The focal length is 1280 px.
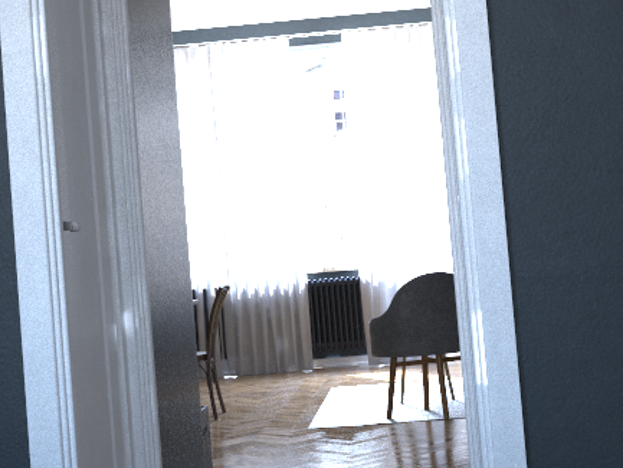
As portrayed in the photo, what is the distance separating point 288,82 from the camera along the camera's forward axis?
10.6 metres

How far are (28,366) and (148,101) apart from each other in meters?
1.75

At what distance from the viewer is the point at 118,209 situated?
4020 mm

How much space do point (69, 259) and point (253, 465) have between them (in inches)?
107

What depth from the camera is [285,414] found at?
7.87 metres

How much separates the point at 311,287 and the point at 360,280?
41 centimetres

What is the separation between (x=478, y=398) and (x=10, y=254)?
1.18 m

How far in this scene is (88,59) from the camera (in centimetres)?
388

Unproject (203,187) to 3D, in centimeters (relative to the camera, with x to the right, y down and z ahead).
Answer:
(-90, -39, 1063)

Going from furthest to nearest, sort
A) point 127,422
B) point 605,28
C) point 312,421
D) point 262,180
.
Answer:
point 262,180, point 312,421, point 127,422, point 605,28

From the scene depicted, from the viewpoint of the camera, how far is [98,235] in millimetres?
3853

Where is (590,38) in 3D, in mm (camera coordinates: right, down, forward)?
(663, -465, 3006)

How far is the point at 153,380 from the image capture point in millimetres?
4048

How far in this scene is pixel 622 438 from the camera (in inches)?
118

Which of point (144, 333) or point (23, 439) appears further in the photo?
point (144, 333)

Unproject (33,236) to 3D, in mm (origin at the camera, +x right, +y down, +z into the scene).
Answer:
(-668, 6, 3082)

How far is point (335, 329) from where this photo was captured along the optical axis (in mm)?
10578

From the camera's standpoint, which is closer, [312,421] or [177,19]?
[312,421]

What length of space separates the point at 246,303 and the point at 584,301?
7718mm

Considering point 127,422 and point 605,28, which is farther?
point 127,422

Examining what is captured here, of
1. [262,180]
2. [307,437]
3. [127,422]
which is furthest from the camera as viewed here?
[262,180]

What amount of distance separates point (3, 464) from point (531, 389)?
4.20 feet

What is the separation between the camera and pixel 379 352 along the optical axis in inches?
284
